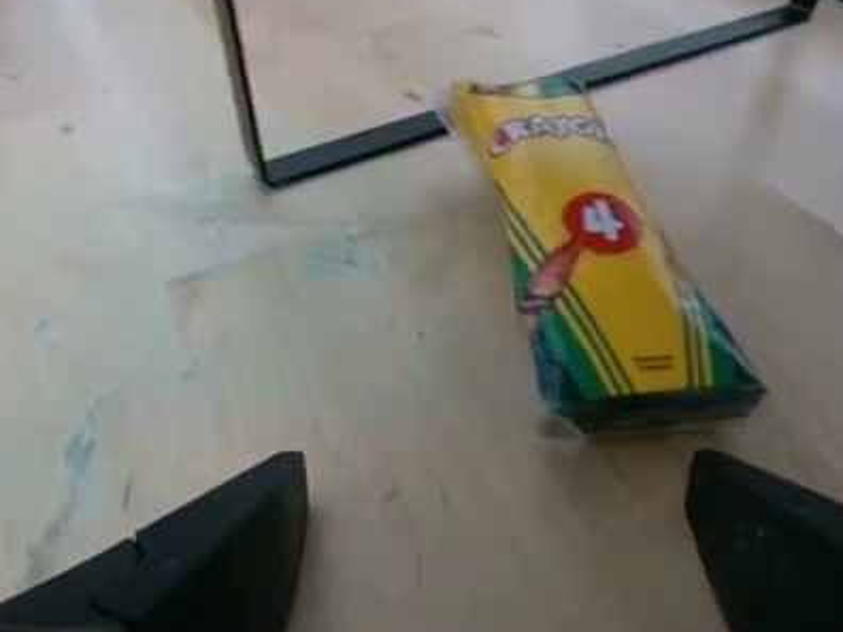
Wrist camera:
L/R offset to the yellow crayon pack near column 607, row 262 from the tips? 2 centimetres right, approximately.
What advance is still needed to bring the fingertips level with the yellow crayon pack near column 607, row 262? About 3 centimetres along the axis.
